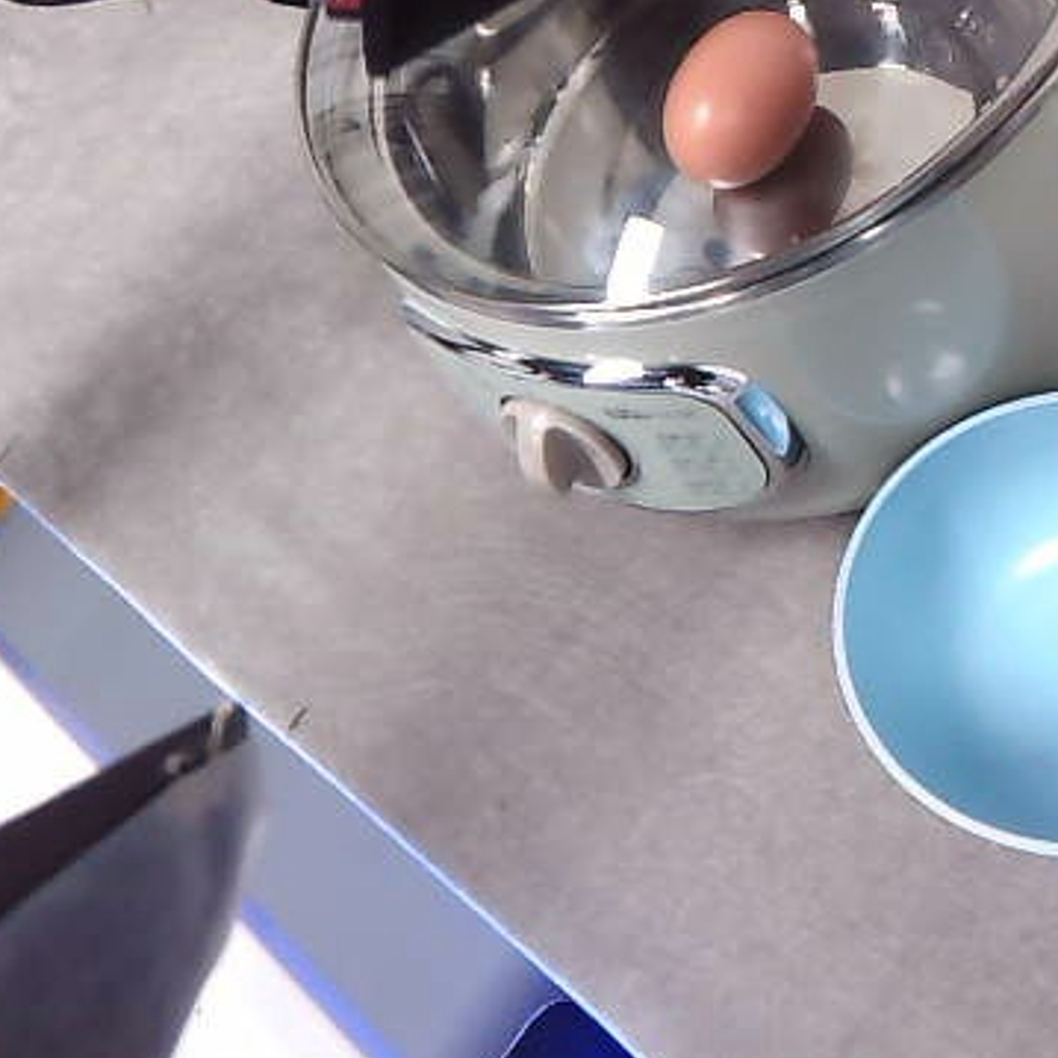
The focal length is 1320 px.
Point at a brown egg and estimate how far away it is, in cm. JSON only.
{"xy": [741, 95], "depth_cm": 39.6}
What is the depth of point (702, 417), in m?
0.34
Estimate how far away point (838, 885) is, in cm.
37.1
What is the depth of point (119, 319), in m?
0.58
